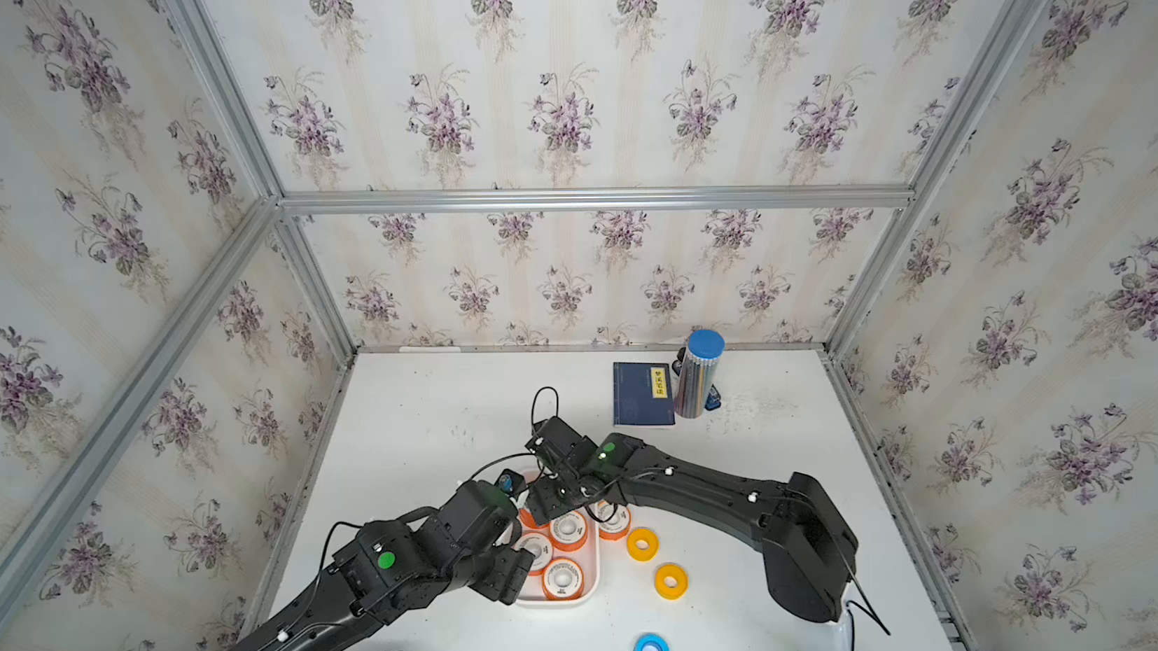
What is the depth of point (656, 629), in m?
0.834
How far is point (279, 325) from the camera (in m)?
1.009
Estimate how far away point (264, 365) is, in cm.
96.1
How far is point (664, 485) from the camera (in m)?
0.575
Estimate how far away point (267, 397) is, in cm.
97.0
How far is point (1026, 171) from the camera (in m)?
0.781
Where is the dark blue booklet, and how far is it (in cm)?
(642, 391), 114.0 cm
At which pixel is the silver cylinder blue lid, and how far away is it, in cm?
(698, 380), 100.9 cm
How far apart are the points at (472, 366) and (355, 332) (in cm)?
29.3
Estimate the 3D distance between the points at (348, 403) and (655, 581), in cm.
75.7
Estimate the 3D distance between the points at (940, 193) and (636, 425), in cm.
70.7
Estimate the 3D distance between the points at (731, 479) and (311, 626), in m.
0.421
